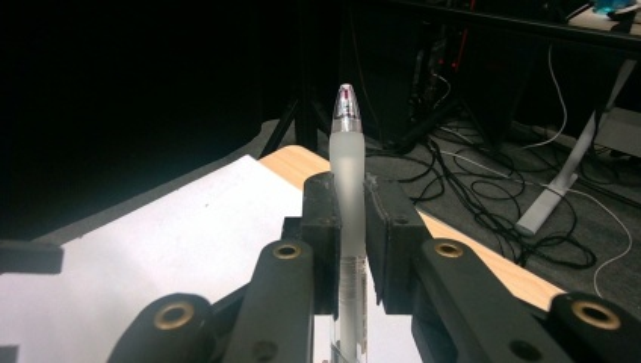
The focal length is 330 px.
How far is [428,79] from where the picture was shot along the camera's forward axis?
5.337 ft

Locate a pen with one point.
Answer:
(348,220)

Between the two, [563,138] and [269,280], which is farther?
[563,138]

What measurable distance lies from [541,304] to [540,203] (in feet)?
3.80

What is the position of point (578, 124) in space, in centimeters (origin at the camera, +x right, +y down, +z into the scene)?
(130.1, -28.3, 164.1)

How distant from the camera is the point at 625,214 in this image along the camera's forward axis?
1.31 metres

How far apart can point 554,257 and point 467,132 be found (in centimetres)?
84.8

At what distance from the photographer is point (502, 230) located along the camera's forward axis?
1.24m

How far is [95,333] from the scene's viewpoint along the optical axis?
29.6 centimetres

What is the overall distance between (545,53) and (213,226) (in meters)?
1.84

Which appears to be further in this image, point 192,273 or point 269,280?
point 192,273

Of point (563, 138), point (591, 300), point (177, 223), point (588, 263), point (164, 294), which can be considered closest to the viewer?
point (591, 300)

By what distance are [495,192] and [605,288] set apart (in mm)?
490

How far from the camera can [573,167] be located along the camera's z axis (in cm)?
122.5

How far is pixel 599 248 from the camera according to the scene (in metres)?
1.17

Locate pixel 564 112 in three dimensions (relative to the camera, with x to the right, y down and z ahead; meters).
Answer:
(1.241, -0.347, 1.653)

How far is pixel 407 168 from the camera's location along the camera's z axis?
1550mm

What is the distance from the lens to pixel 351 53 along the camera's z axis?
1513mm
